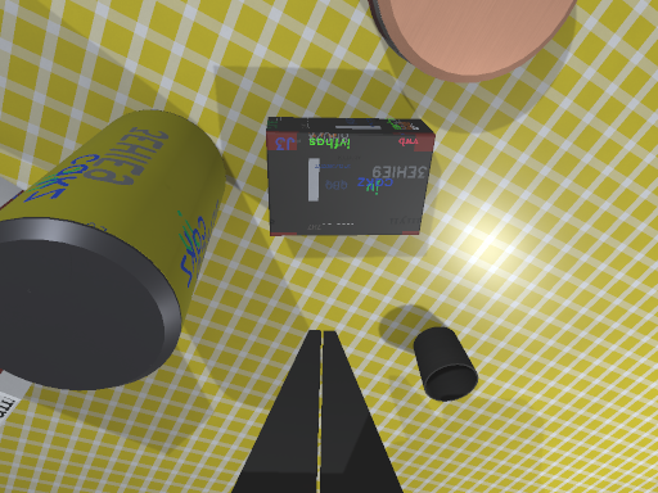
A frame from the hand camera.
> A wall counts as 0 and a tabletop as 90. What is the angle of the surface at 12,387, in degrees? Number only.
0
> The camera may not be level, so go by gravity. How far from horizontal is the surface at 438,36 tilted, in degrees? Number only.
0
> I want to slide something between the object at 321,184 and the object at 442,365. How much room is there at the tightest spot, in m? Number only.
0.095
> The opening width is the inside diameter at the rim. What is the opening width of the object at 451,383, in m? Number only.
0.034
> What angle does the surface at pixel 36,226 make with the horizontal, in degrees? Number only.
45
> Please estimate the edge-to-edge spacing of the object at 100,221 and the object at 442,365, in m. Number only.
0.165
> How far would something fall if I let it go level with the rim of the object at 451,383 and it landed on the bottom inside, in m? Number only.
0.033
